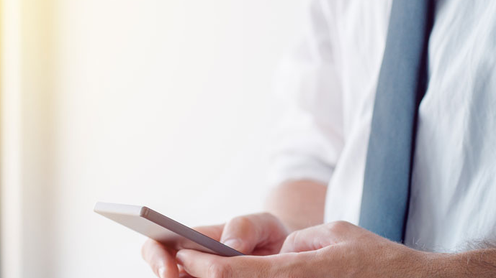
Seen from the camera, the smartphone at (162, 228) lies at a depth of 22.2 inches.
